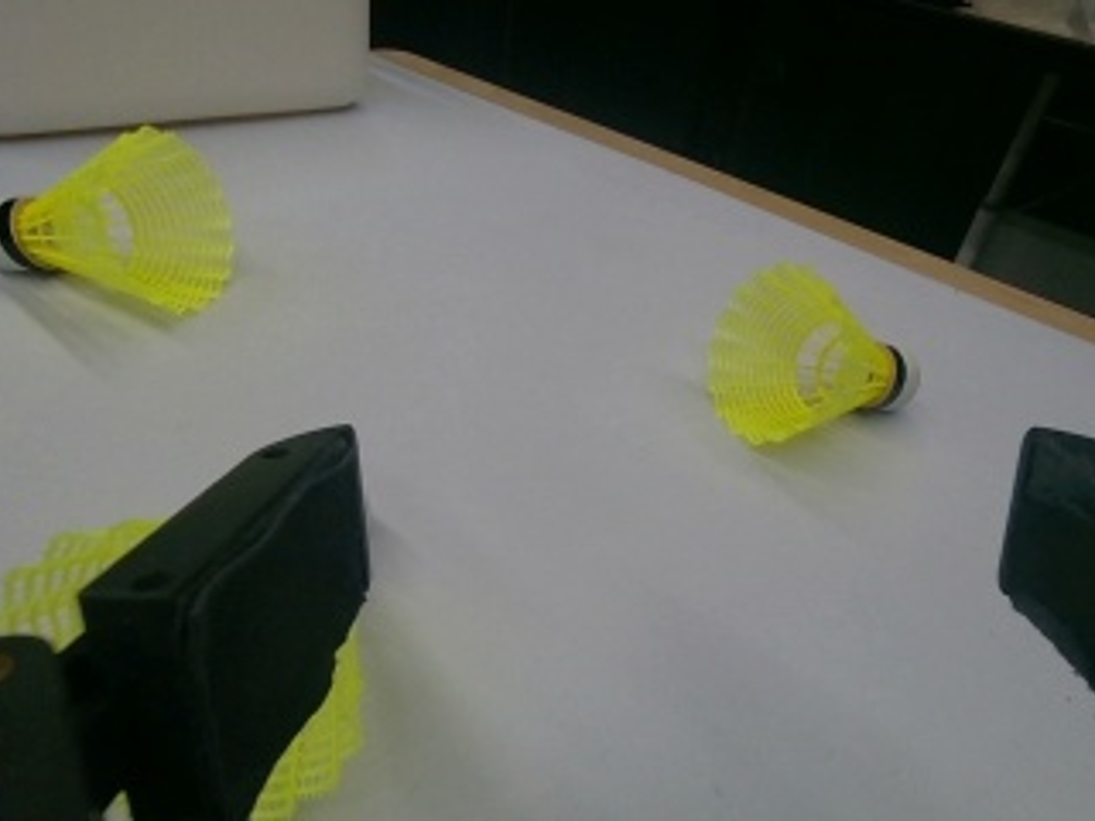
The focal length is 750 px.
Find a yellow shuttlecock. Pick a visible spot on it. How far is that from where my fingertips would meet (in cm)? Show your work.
Where the fingertips would meet: pixel (676, 453), depth: about 11.2 cm
Yellow shuttlecock: pixel (128, 224), depth: about 27.4 cm
Ahead = object depth - fingertip depth = 27.4 - 11.2 = 16.2 cm
Right of the fingertips: about -19.1 cm
Down from the fingertips: about -7.6 cm
Total distance = sqrt(ahead^2 + right^2 + down^2) = sqrt(16.2^2 + (-19.1)^2 + (-7.6)^2) = 26.2 cm
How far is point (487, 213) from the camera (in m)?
0.40
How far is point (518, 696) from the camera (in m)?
0.17
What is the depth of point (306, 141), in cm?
43.4
